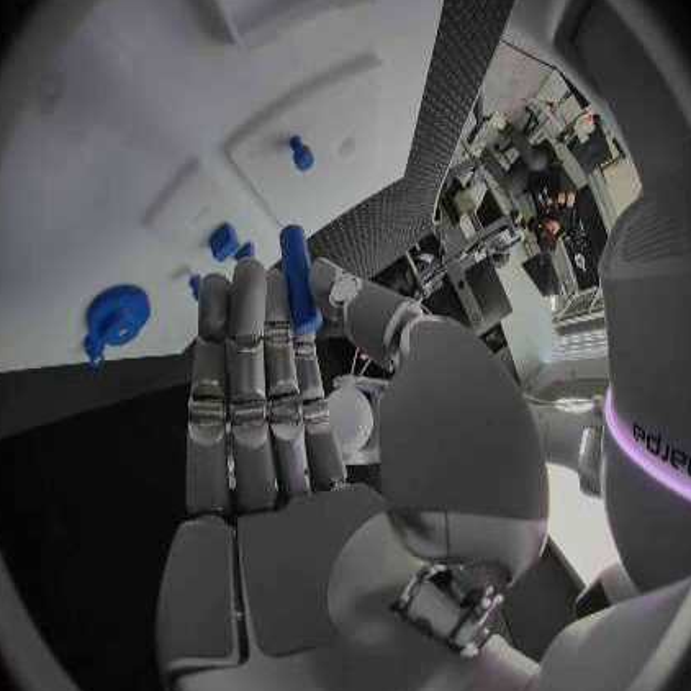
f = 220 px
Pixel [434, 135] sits 206 mm from the camera.
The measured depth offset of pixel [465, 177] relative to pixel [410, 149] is 805 mm.
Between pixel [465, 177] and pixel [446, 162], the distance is 1058 mm.
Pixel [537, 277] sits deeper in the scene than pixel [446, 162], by 1846 mm.
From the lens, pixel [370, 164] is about 203 mm away.
